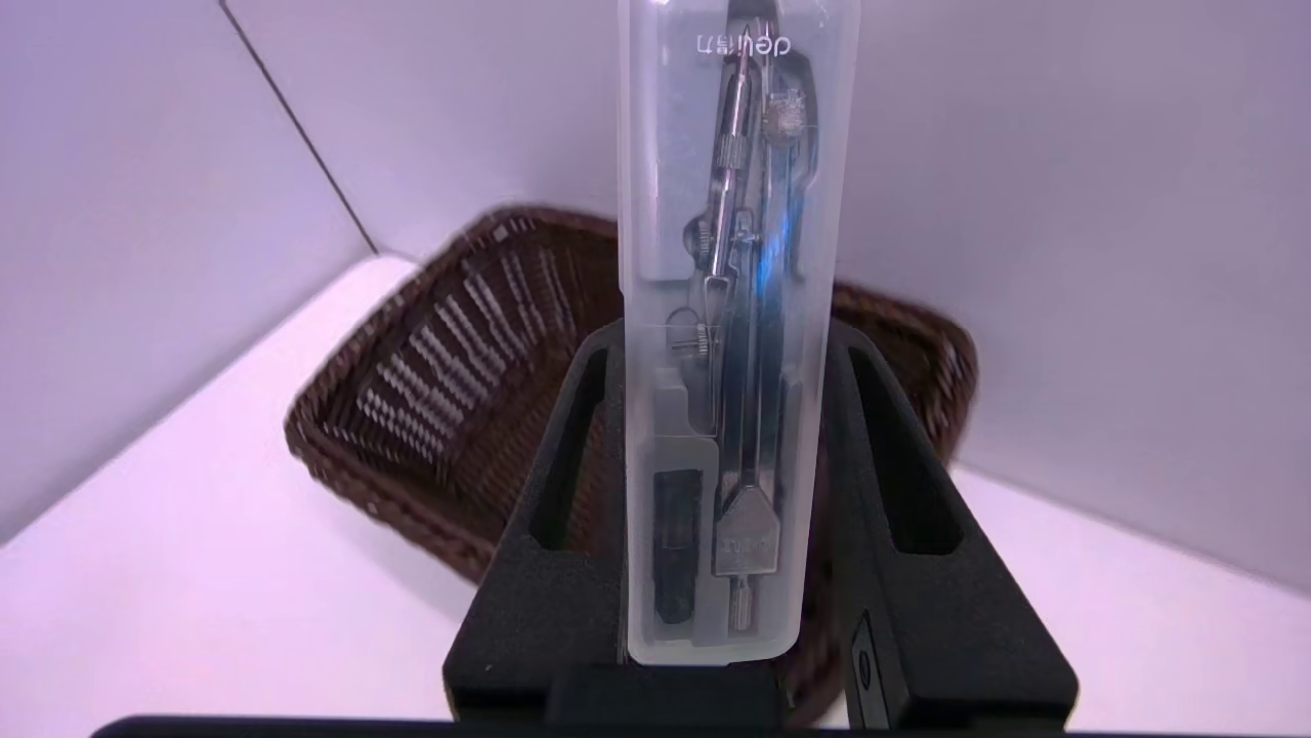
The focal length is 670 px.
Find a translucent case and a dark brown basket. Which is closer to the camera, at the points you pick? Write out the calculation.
Translucent case: at (739, 65), depth ≈ 9.6 cm
Dark brown basket: at (471, 339), depth ≈ 41.6 cm
Compare the depths: 9.6 < 41.6
Closer to the camera: translucent case
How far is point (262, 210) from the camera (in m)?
0.53
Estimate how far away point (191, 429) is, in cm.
48.9
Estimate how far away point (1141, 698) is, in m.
0.28
